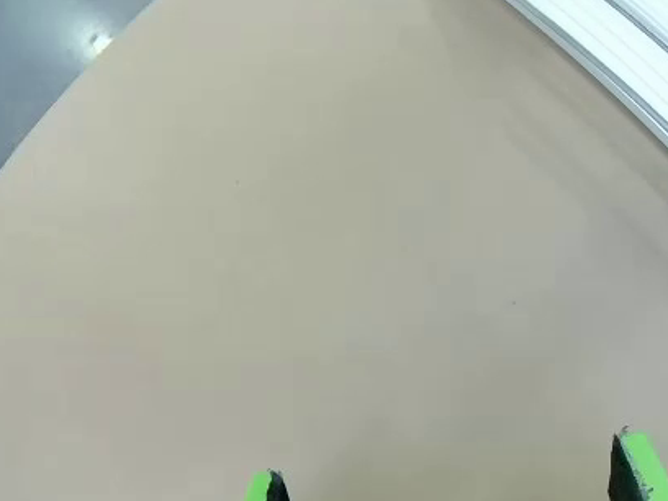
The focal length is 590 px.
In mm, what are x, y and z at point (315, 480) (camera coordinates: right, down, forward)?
(-10, 102, 251)

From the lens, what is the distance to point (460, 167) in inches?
9.99

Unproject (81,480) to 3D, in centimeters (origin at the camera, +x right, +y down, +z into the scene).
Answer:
(-14.3, 12.3, 29.1)

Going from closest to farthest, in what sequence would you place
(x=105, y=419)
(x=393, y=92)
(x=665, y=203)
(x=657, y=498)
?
(x=657, y=498) < (x=665, y=203) < (x=393, y=92) < (x=105, y=419)

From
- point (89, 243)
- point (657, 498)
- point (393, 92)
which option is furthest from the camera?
point (89, 243)

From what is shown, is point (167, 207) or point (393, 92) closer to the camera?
point (393, 92)

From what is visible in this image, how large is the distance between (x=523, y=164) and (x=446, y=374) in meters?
0.10

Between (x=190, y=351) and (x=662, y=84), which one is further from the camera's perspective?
(x=190, y=351)

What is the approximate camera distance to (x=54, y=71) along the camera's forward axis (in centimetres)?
160.9

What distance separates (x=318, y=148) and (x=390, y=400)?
12.0 cm

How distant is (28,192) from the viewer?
0.34 m

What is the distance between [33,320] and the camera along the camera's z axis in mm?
318

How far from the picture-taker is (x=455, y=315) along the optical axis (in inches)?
9.60

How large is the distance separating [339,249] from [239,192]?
60 mm

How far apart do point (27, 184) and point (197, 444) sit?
0.20 meters

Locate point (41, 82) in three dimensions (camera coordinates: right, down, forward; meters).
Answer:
(-0.898, -0.518, 1.620)

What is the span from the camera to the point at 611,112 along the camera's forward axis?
0.24 m

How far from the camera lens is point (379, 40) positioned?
0.910 ft

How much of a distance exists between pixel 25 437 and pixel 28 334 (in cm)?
6.1

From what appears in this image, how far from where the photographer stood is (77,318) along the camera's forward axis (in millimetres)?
307

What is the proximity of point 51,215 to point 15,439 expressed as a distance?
13.6 cm

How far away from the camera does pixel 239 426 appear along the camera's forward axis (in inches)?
10.47

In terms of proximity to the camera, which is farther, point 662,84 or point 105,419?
point 105,419
